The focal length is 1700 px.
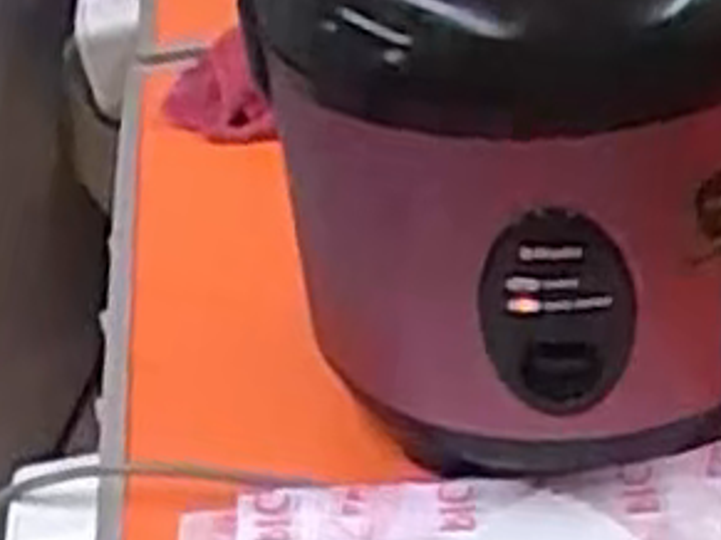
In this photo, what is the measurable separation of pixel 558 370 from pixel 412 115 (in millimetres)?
127

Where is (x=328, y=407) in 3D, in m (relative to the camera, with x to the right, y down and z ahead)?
(-0.024, 0.102, 1.268)

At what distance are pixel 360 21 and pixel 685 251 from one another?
0.17 m

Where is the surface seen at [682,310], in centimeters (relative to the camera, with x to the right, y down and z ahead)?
(14.0, 1.7, 73.1)

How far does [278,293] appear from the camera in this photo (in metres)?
1.18

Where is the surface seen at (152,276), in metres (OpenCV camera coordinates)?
(-0.150, 0.005, 1.254)

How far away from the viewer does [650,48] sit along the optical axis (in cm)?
69.4

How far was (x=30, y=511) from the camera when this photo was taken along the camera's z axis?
31.77 inches

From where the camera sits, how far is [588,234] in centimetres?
68.0

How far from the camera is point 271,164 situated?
106.8 centimetres

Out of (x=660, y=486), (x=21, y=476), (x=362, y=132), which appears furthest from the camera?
(x=21, y=476)

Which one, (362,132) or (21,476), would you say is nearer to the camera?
(362,132)

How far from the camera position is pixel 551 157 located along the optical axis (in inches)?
26.04

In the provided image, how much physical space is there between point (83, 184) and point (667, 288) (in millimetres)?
1229

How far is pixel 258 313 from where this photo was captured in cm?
120.9

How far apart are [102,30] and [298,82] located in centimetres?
59.8

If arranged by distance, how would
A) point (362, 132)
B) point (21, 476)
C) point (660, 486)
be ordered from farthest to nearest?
point (21, 476)
point (660, 486)
point (362, 132)

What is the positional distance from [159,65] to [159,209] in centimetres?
9.9

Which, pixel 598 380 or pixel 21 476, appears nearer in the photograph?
pixel 598 380

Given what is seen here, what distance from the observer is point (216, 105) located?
108.4cm

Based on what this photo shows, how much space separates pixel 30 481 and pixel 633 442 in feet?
0.94

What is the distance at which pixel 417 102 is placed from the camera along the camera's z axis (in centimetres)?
70.4
